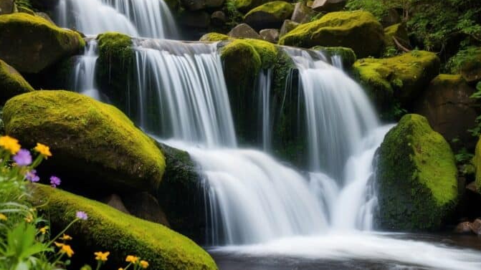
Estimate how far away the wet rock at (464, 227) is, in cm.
682.0
